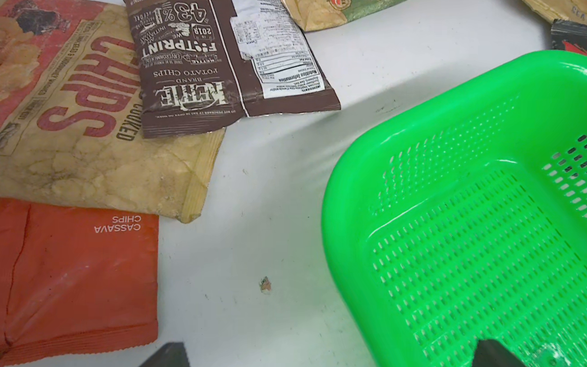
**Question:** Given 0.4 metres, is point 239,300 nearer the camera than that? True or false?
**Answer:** true

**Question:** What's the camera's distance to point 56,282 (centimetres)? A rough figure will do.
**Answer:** 22

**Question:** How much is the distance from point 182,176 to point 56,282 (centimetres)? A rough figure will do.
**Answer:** 10

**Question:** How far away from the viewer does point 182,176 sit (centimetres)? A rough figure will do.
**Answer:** 24

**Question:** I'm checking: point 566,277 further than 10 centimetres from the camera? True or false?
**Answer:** true

